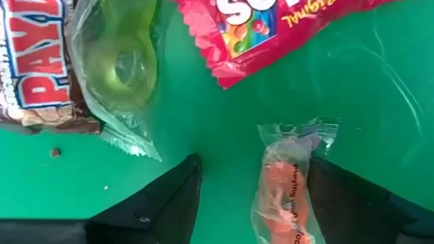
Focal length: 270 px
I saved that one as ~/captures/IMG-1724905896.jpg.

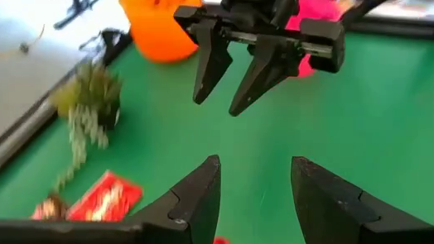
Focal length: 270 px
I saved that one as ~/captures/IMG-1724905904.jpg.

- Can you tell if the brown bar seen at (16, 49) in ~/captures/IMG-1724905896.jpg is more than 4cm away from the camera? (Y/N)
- Y
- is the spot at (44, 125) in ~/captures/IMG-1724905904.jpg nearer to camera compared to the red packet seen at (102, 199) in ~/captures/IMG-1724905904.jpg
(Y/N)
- N
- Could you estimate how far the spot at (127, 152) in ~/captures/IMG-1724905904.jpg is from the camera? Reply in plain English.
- The depth of the spot at (127, 152) in ~/captures/IMG-1724905904.jpg is 45.1cm.
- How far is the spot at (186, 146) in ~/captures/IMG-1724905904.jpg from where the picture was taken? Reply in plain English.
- The spot at (186, 146) in ~/captures/IMG-1724905904.jpg sits 45.0cm from the camera.
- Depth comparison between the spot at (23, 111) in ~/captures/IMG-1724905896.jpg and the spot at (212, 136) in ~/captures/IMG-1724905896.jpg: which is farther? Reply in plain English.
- Of the spot at (23, 111) in ~/captures/IMG-1724905896.jpg and the spot at (212, 136) in ~/captures/IMG-1724905896.jpg, the more distant from the viewpoint is the spot at (212, 136) in ~/captures/IMG-1724905896.jpg.
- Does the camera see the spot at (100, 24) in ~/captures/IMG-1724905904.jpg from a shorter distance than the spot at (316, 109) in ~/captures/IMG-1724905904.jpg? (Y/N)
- N
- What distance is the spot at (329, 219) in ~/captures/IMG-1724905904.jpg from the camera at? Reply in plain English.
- Measured from the camera, the spot at (329, 219) in ~/captures/IMG-1724905904.jpg is 6.6cm away.
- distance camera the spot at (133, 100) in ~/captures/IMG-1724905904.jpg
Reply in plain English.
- Along the camera's viewing axis, the spot at (133, 100) in ~/captures/IMG-1724905904.jpg is 54.0cm out.
